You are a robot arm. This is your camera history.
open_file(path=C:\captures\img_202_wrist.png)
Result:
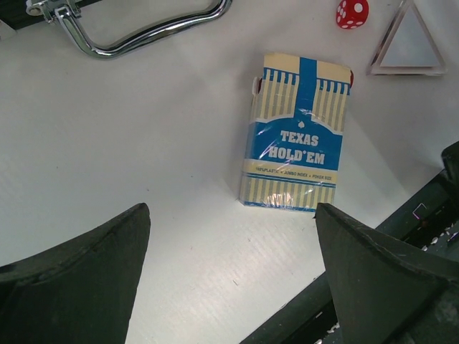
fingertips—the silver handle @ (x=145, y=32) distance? 14.1cm
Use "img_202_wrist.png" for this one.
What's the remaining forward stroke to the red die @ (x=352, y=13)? 15.0cm
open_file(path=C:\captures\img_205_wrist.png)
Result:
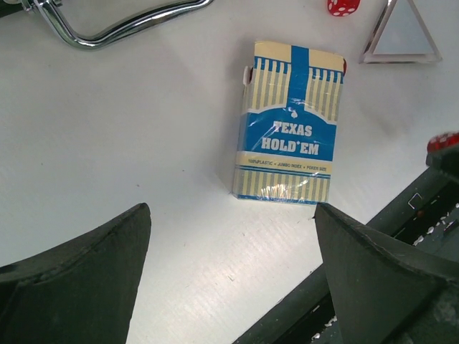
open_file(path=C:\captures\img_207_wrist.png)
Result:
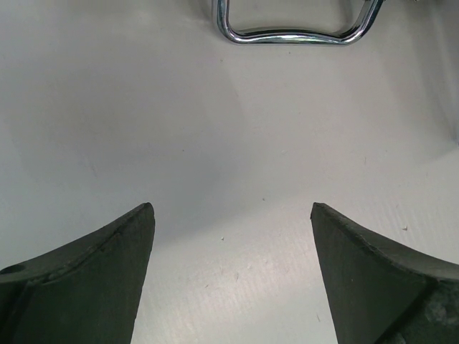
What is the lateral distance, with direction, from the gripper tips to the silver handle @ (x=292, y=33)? 4.1cm right
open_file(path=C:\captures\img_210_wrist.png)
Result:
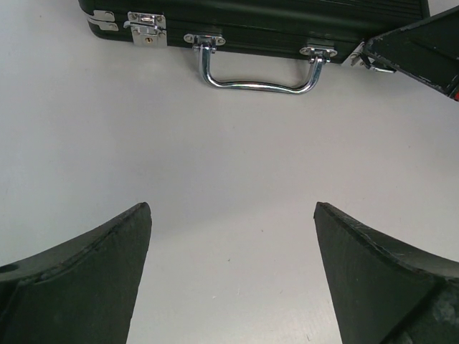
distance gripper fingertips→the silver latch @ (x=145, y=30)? 18.1cm
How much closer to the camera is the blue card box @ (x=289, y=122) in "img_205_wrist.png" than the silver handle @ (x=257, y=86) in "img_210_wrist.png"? 8.2cm
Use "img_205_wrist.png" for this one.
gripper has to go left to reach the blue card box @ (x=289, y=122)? no
